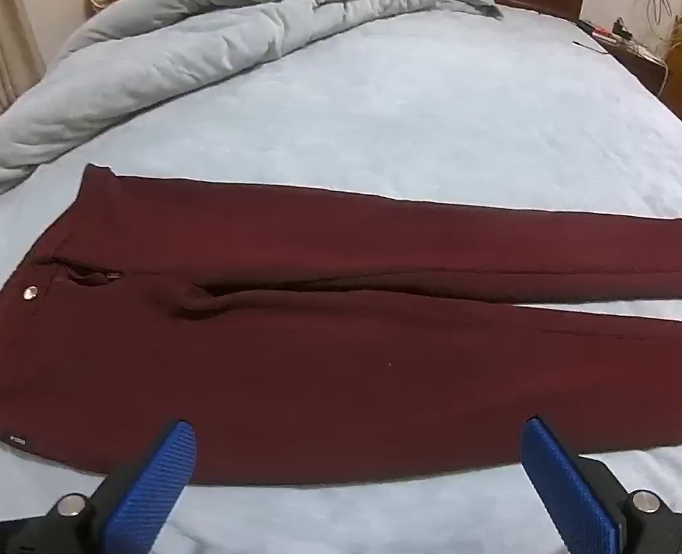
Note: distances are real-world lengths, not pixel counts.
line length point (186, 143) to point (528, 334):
55.6 cm
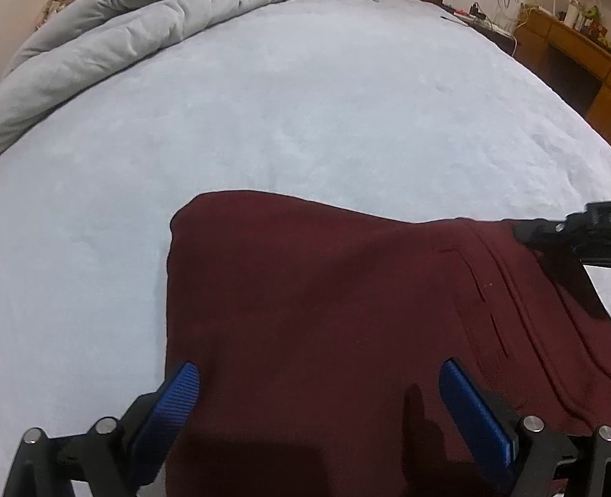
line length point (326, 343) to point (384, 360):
2.9 cm
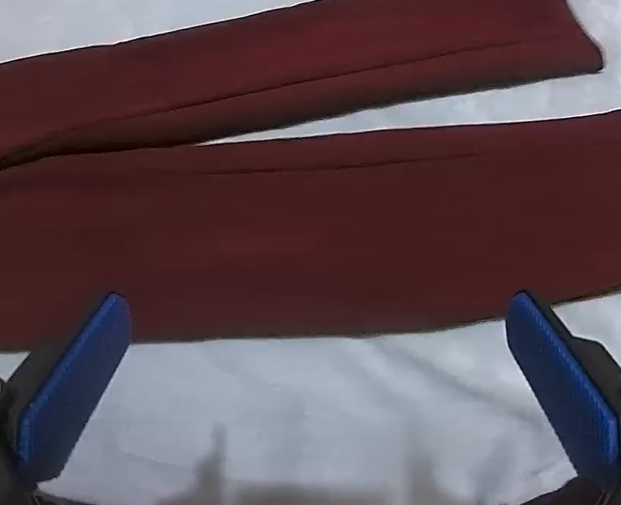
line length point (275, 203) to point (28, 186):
21.0 cm
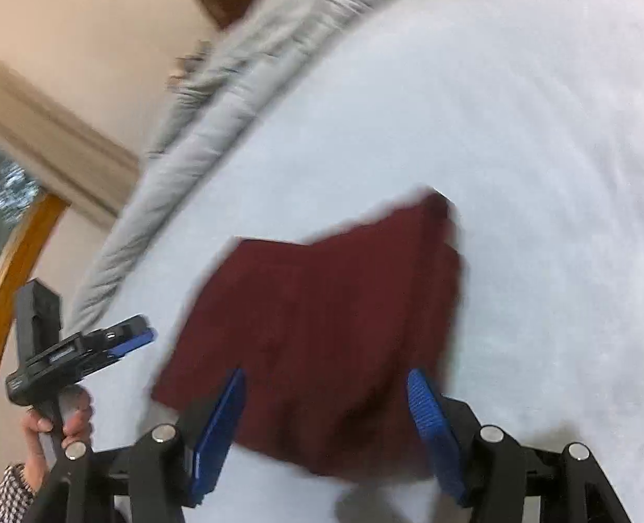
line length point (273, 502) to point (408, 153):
38.3 cm
